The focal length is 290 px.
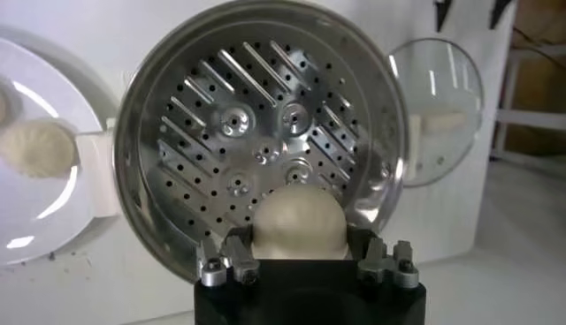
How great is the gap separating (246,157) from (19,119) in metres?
0.322

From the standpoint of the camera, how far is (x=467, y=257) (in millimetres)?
698

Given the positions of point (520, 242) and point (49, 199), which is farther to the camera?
point (520, 242)

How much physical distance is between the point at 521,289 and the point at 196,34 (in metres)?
0.754

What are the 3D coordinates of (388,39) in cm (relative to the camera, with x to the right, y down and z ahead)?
(18.1, -22.0, 50.8)

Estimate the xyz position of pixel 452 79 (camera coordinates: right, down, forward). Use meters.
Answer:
(0.322, -0.163, 0.557)

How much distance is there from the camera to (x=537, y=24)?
53.54 inches

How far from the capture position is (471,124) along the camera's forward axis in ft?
1.953

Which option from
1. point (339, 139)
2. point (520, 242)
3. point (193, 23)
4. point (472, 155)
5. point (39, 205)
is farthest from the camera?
point (520, 242)

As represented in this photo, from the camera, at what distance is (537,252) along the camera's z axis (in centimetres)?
71.7

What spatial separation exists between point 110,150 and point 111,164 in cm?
1.4

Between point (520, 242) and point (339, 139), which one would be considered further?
point (520, 242)

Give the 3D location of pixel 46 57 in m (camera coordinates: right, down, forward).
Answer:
(-0.321, -0.142, 0.385)

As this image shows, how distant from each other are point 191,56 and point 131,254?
14.22 inches

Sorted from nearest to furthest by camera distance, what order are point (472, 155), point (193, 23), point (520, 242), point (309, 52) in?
point (193, 23) → point (309, 52) → point (472, 155) → point (520, 242)

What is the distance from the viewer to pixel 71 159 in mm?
409

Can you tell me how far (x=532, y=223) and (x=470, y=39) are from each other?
0.639 m

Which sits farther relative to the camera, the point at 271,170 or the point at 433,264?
the point at 433,264

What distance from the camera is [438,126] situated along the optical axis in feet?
1.677

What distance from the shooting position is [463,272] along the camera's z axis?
0.646m

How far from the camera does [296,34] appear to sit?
30.6cm

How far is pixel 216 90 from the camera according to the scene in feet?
1.030

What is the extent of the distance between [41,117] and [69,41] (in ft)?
0.358
